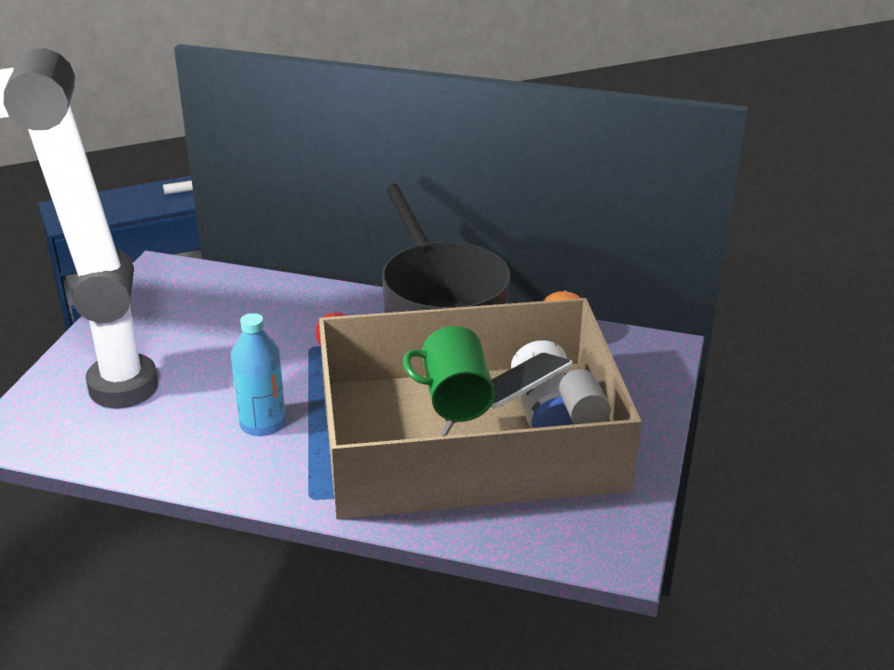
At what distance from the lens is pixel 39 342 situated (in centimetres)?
330.8

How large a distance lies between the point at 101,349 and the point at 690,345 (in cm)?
90.6

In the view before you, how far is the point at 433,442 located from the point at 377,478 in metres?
0.089

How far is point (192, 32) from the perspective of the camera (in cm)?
425.2

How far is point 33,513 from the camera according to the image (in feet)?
8.963

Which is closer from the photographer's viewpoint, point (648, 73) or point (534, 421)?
point (534, 421)

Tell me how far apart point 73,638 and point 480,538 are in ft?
4.208

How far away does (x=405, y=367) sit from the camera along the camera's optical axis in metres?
1.548

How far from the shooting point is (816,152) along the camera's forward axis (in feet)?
14.298

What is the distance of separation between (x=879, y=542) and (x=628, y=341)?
3.770ft

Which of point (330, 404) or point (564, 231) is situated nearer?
point (330, 404)

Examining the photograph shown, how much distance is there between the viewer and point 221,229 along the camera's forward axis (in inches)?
91.01

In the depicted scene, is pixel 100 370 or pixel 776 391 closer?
pixel 100 370

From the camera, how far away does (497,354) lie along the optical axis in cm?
178.6

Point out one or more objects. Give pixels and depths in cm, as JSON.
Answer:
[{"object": "bottle", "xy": [258, 380], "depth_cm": 161.8}, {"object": "phone", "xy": [527, 377], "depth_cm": 161.5}]

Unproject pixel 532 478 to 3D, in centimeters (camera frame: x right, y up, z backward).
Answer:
(11.2, -19.0, -154.1)

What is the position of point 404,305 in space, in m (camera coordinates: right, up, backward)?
(-0.064, 0.044, -1.765)

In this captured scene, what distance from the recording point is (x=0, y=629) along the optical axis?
8.010 ft
